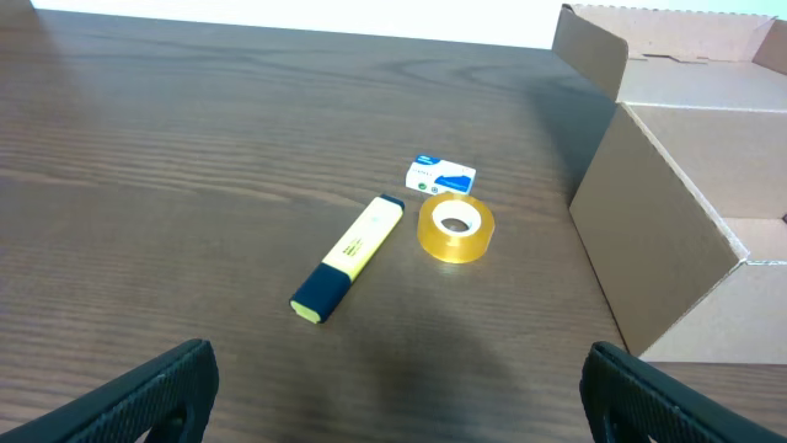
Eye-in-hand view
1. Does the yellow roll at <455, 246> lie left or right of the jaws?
Right
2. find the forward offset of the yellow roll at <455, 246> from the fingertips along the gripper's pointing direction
Approximately 174 millimeters
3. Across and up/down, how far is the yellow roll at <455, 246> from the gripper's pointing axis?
42 millimeters to the right; 67 millimeters down
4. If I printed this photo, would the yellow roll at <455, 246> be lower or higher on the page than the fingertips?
Higher
